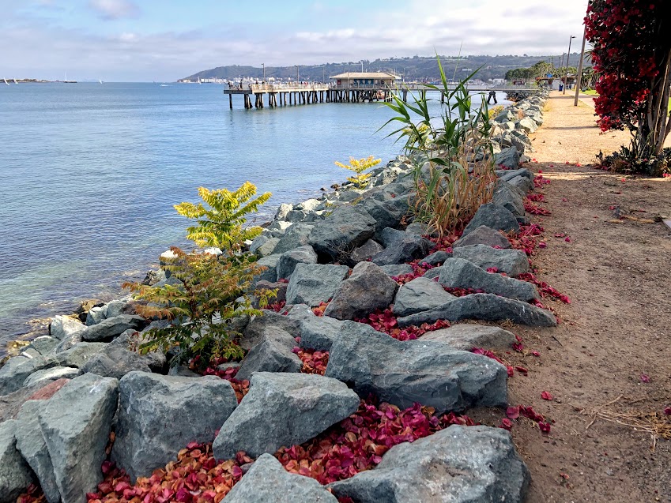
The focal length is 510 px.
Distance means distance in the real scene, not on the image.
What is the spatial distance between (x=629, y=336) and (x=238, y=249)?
5202 mm

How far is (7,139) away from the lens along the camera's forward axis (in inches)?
1569

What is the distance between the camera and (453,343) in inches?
157

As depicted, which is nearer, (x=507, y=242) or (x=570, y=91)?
(x=507, y=242)

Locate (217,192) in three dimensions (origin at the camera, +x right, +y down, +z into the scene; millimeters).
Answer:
(-1712, -862, 7367)

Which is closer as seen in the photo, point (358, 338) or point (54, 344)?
point (358, 338)

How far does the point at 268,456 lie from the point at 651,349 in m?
3.43

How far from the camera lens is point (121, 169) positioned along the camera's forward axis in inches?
1040

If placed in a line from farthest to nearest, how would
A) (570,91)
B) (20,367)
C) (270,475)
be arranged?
(570,91), (20,367), (270,475)

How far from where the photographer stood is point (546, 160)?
44.8 ft

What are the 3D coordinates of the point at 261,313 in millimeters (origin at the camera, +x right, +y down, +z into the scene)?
(-701, 596, 4836)

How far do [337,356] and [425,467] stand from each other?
122 centimetres

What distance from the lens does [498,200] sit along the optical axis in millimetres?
7680

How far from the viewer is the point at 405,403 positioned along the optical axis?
349 centimetres

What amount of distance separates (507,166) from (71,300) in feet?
32.6

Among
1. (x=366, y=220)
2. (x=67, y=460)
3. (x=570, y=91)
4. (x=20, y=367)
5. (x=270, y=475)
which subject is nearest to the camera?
(x=270, y=475)

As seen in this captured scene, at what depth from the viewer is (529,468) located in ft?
9.77

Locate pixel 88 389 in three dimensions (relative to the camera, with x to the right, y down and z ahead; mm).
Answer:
(-1729, 967, 3543)

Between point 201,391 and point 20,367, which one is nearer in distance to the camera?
point 201,391

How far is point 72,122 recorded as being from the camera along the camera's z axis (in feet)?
182

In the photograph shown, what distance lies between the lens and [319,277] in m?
6.23

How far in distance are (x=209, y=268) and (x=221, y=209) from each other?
9.32ft

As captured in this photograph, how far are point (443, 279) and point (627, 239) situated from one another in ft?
11.0
